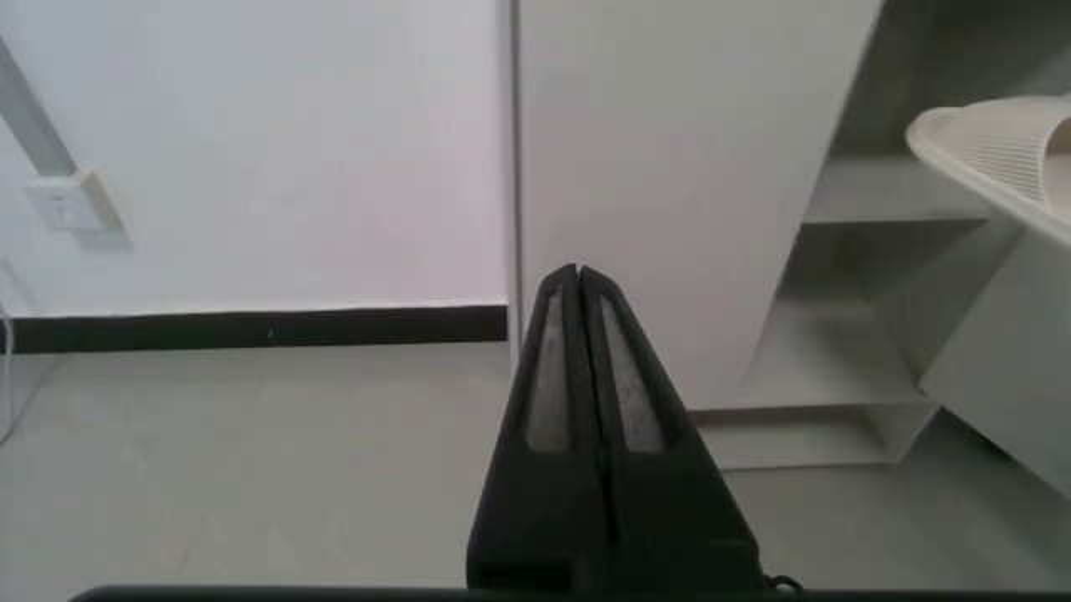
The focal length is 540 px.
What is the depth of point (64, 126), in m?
0.698
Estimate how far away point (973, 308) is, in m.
0.600
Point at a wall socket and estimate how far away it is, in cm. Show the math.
Location: (69, 198)
Endpoints: (66, 176), (77, 230)
Apparent size = √((77 − 66)² + (230 − 176)²) = 55 px
True size ≈ 7.6 cm
Depth = focal length × true size / apparent size = 540 × 7.6 / 55 = 74.6 cm
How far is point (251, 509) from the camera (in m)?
0.717
